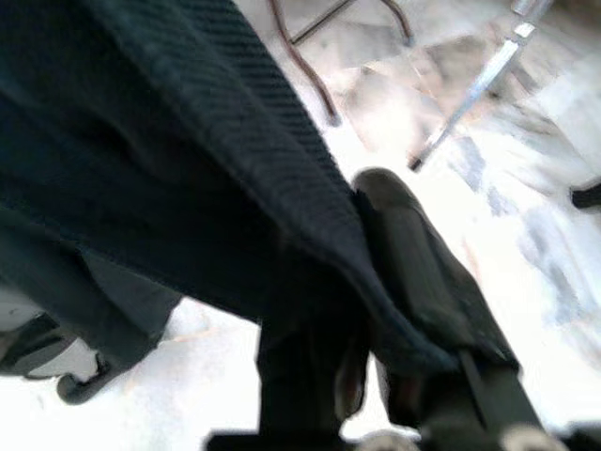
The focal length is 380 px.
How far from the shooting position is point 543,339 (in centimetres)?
82.7

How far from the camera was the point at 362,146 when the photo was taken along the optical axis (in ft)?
3.301

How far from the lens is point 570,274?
2.982 feet

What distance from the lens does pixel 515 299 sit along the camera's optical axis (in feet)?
2.826

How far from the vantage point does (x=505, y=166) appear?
40.88 inches

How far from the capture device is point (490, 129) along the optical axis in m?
1.099

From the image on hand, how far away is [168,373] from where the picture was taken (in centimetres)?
70.4

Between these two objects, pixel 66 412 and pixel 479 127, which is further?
pixel 479 127

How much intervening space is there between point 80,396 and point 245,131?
0.764 meters

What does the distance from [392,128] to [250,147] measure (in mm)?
1036

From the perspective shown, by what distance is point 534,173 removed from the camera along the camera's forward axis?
104.1 centimetres

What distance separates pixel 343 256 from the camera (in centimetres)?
7.7

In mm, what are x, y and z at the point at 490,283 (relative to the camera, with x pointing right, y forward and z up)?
(437, 871, -139)

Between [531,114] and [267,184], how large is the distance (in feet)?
4.359

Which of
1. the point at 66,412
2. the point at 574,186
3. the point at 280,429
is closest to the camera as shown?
the point at 280,429

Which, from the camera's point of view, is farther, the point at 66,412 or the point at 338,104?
the point at 338,104

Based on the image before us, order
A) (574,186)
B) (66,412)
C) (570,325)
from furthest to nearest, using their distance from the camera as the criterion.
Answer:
1. (574,186)
2. (570,325)
3. (66,412)

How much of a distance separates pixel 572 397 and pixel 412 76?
36.41 inches

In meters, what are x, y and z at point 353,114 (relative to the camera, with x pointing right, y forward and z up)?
(0.146, 1.057, 0.303)

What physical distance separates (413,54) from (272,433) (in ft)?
4.382

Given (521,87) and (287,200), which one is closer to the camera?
(287,200)

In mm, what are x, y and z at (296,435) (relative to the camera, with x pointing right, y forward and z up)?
(-1, 66, -37)

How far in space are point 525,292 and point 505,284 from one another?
48 millimetres
